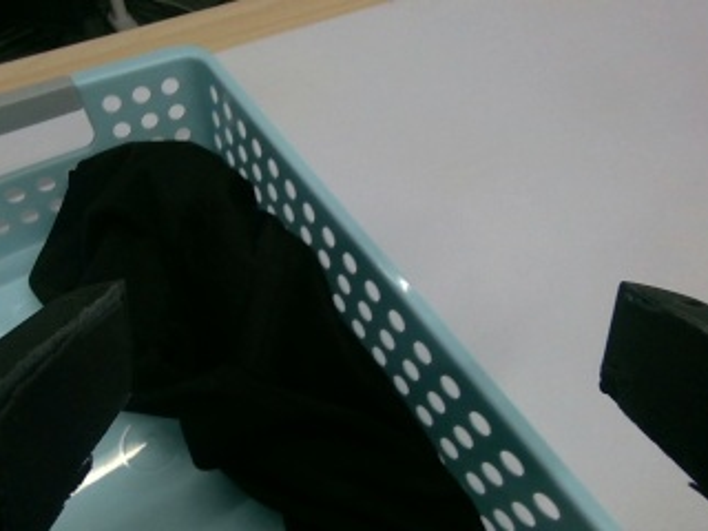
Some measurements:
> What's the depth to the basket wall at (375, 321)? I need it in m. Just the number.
0.194
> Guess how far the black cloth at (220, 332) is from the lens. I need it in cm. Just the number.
19.5
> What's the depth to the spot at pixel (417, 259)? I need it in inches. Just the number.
11.3
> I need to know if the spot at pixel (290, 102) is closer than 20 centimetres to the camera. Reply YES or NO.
NO
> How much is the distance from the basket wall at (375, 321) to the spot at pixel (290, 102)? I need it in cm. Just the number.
21.8
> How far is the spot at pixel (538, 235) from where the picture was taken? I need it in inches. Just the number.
12.1
